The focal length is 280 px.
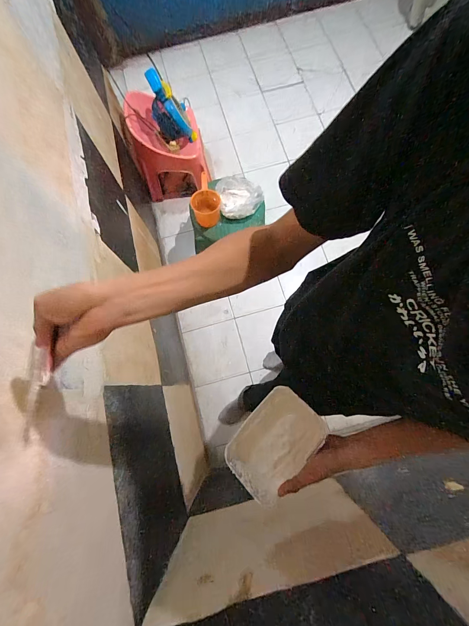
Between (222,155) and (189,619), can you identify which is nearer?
(189,619)

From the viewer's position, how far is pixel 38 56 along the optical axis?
2.107 feet

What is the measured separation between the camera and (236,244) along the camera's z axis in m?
0.38

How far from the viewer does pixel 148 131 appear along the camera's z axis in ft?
4.43

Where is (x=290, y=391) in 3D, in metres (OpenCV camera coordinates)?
(0.100, 0.139, 0.492)

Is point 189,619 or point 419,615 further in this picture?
point 189,619

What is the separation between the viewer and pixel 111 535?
0.46 meters

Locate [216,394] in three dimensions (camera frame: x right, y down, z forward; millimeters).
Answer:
(-88, 406, 1381)

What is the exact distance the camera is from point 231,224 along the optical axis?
1.34 m

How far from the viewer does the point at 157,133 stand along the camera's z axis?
53.76 inches

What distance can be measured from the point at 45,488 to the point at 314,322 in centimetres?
48.7

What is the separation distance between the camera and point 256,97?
71.82 inches

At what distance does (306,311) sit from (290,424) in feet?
0.71

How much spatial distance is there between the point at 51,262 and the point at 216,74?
198.6cm

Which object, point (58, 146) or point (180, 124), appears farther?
point (180, 124)

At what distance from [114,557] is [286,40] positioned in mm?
2616

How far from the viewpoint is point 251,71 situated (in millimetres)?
1794

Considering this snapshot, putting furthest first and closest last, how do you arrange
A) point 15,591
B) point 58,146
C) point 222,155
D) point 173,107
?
point 222,155 > point 173,107 > point 58,146 > point 15,591

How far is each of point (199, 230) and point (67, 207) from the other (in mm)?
742

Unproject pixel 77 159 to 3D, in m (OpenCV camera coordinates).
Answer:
(-0.401, -0.391, 0.703)

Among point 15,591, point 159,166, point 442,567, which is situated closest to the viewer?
point 15,591

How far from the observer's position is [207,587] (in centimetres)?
50.3

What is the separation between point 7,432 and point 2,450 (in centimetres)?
1.8
